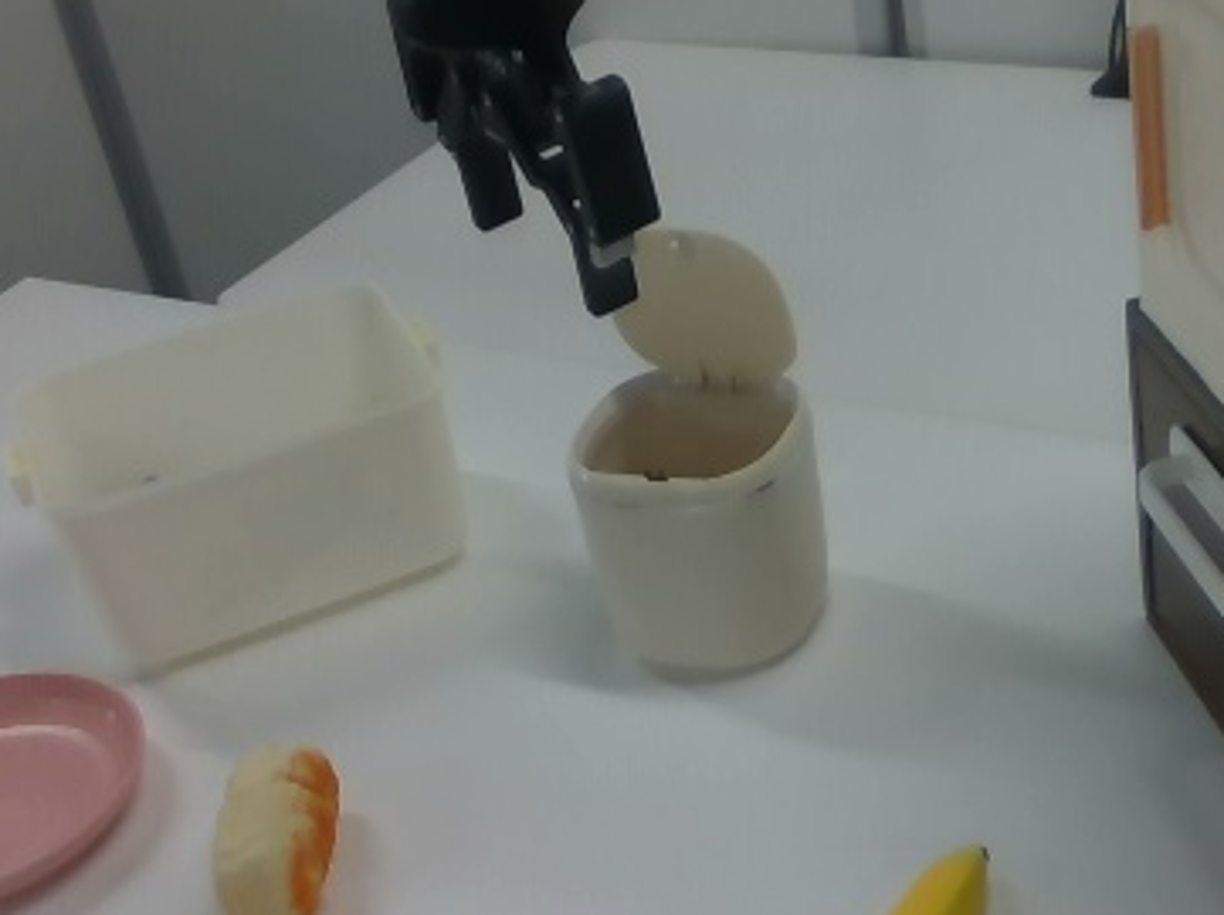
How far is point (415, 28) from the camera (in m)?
0.754
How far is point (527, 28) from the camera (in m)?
0.750
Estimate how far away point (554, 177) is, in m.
0.781
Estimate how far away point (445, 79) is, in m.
0.800
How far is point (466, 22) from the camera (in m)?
0.743
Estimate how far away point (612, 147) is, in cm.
75.7
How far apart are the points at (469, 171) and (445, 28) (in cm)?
11.8
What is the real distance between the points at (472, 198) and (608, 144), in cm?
12.6
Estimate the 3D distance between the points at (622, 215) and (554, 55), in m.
0.063
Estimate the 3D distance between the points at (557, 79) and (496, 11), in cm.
3.5
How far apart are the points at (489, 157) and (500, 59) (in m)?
0.096
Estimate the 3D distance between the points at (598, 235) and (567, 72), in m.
0.061
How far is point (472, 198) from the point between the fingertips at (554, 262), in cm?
4.8
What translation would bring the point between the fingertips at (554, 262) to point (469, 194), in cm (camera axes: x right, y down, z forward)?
-3.7, -3.0, 1.3
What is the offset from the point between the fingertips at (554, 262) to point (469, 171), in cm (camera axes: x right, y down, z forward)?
-3.6, -3.9, 0.6
